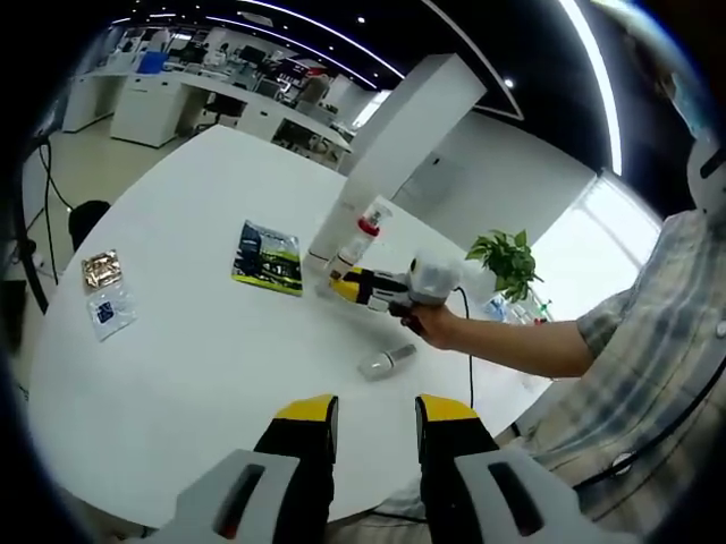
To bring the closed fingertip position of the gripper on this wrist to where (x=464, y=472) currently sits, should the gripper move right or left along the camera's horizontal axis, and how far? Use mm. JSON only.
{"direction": "right", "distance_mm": 28}

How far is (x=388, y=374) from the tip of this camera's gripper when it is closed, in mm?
260

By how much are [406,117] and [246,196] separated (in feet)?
8.394

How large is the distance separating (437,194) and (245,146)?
3.029 m

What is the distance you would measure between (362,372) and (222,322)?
20.6 centimetres

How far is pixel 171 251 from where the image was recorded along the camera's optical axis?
9.85 inches

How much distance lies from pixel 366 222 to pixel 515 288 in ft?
3.088

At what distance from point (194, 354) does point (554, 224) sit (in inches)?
114.06

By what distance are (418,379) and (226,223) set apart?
443 millimetres

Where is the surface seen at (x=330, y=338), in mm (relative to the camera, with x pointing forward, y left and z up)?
(347, 64, -76)

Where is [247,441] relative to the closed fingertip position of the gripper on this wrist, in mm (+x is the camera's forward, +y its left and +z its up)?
(51, 121, -101)

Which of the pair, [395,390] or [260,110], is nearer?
[395,390]

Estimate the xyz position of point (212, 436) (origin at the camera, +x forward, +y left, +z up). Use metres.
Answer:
(0.155, 0.152, -0.142)

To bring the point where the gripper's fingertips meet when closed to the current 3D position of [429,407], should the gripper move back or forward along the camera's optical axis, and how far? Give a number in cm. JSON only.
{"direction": "back", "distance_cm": 3.5}

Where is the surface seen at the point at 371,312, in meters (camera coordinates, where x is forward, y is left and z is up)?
(0.456, 0.004, -0.048)

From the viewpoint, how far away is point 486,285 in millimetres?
1064

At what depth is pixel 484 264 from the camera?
1110mm

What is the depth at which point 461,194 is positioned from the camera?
9.614 feet

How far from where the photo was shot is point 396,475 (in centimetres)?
23.7

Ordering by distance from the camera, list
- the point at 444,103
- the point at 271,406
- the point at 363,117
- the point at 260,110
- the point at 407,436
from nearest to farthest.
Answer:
the point at 271,406 → the point at 407,436 → the point at 260,110 → the point at 444,103 → the point at 363,117

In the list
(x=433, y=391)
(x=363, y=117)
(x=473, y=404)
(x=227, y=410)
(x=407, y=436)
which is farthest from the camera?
(x=363, y=117)

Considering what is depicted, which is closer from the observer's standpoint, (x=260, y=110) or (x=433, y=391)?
(x=433, y=391)

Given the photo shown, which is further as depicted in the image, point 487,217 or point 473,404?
point 487,217

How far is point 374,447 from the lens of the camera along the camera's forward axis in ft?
0.840

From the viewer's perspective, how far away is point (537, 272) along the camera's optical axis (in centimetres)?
211.8

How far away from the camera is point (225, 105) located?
1.833m

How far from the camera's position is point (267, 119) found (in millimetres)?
1616
